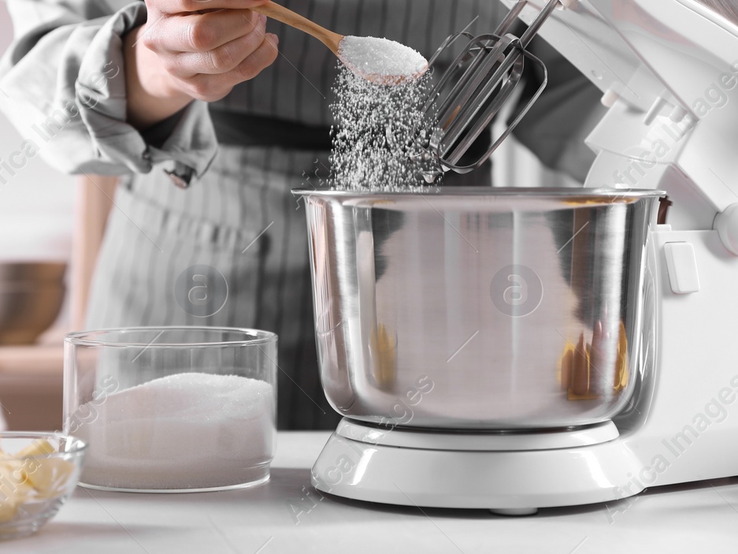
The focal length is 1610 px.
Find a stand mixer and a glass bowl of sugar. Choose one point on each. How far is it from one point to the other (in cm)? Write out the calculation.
Stand mixer: at (608, 257), depth ≈ 87.4 cm
Glass bowl of sugar: at (172, 407), depth ≈ 91.0 cm
Difference in the image plane ≈ 25.7 cm
Depth difference = 91.0 - 87.4 = 3.6 cm
Straight-line distance = sqrt(difference in the image plane^2 + depth difference^2) = sqrt(25.7^2 + 3.6^2) = 26.0 cm
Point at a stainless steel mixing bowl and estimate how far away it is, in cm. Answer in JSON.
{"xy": [479, 303], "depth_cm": 85.2}
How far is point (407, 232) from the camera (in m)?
0.860
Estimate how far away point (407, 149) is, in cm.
98.0
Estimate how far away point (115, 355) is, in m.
0.914
